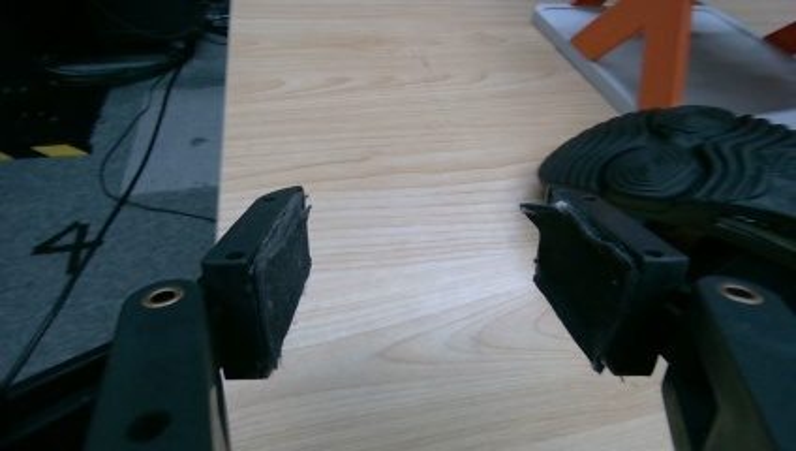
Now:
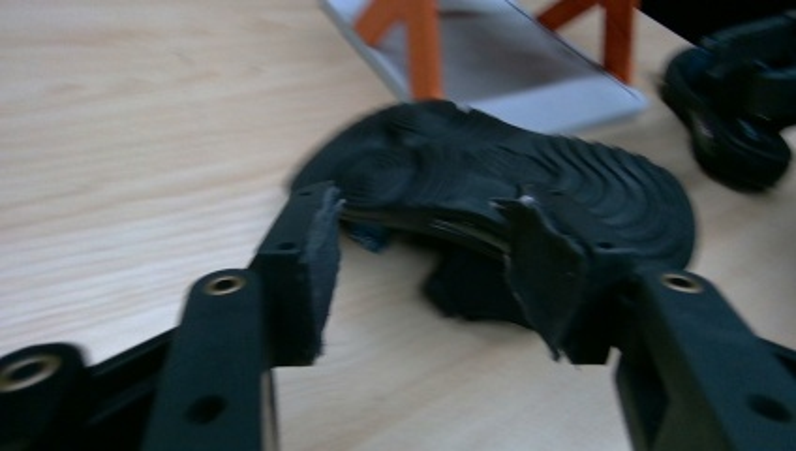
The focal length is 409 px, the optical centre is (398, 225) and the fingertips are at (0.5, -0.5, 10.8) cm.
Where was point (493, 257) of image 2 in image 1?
[777, 260]
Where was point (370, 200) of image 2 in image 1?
[652, 190]
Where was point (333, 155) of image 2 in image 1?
[584, 149]
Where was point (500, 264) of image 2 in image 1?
[782, 267]
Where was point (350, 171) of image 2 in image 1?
[620, 163]
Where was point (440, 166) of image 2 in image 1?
[726, 165]
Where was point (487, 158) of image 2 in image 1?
[782, 162]
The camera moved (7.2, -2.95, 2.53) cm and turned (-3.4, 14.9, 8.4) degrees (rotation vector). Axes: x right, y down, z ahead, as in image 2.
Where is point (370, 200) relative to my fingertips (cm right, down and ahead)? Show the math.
Same point in image 1: (652, 190)
Lens distortion: small
Without the rotation = (652, 190) rotated by (3.4, -14.9, -8.4) degrees = (516, 145)
Disparity in x = 516 - 370 = 146 px
Pixels from centre = 516 - 398 = 118 px
Depth = (focal length * move right - pixels from centre * move ahead) / disparity = (409 * 7.2 - 118 * 2.53) / 146 = (2944.8 - 298.54) / 146 = 2646.26 / 146 = 18.1 cm
Right of the camera = (x - centre x) * depth / focal length = (370 - 398) * 18.1 / 409 = -1.2 cm
Down from the camera = (y - centre y) * depth / focal length = (200 - 225) * 18.1 / 409 = -1.1 cm
From the fingertips = (right, down, depth) - fingertips = (-1.2, -1.1, 18.1) - (0.5, -0.5, 10.8) = (-1.7, -0.6, 7.3) cm
If I closed now, would that point be between the fingertips? no
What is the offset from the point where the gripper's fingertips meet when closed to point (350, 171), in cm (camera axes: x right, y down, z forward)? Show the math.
Same point in image 1: (620, 163)
Lens distortion: small
Without the rotation = (620, 163) rotated by (3.4, -14.9, -8.4) degrees = (487, 123)
Disparity in x = 487 - 350 = 137 px
Pixels from centre = 487 - 398 = 89 px
Depth = (focal length * move right - pixels from centre * move ahead) / disparity = (409 * 7.2 - 89 * 2.53) / 137 = (2944.8 - 225.17) / 137 = 2719.63 / 137 = 19.9 cm
Right of the camera = (x - centre x) * depth / focal length = (350 - 398) * 19.9 / 409 = -2.3 cm
Down from the camera = (y - centre y) * depth / focal length = (171 - 225) * 19.9 / 409 = -2.6 cm
From the fingertips = (right, down, depth) - fingertips = (-2.3, -2.6, 19.9) - (0.5, -0.5, 10.8) = (-2.8, -2.1, 9.1) cm
If I closed now, would that point be between the fingertips? no
